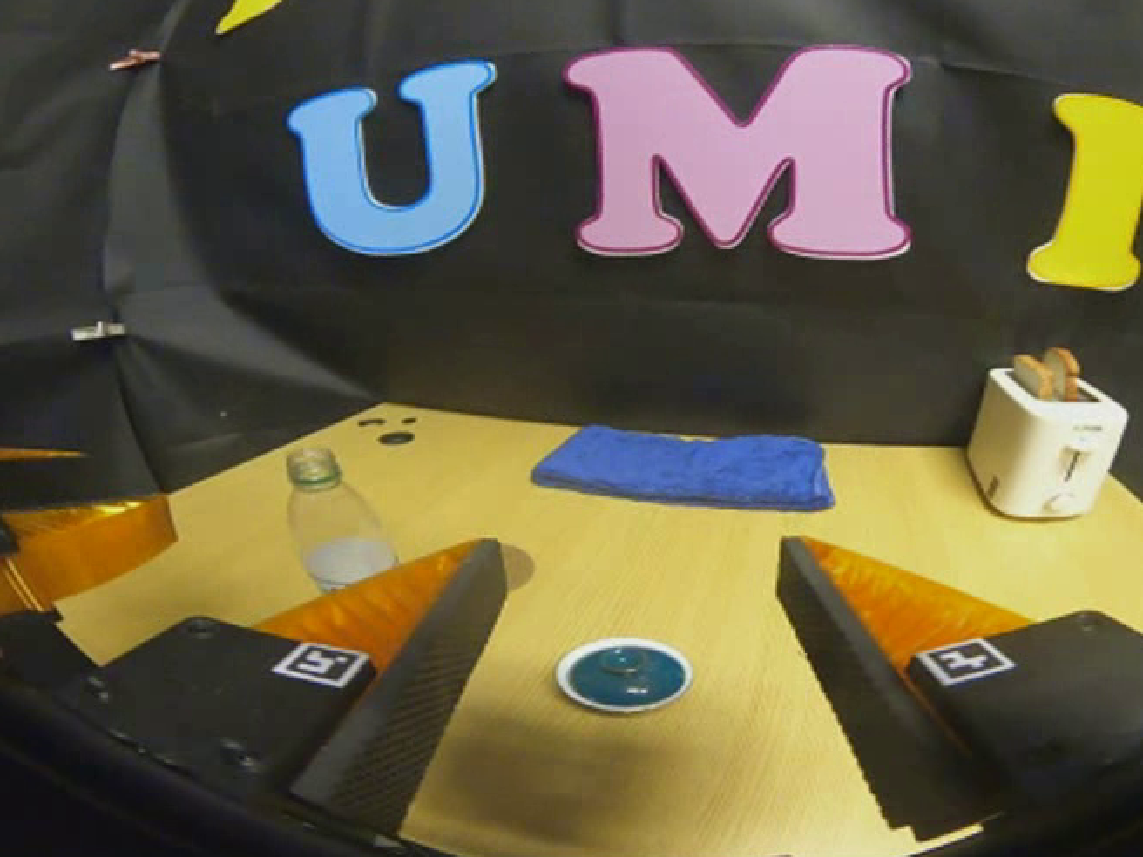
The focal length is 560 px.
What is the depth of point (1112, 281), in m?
0.52
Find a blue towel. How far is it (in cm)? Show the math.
Location: (633, 465)
Endpoints: (545, 459), (825, 475)
Size in pixels = √((825 - 545)² + (475 - 459)²) = 280 px
Actual size ≈ 34.0 cm
Distance = focal length × actual size / size in pixels = 560 × 34.0 / 280 = 68.0 cm
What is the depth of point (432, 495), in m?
0.62
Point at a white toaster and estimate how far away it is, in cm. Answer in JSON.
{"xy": [1044, 443], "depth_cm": 44.4}
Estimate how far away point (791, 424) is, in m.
0.72
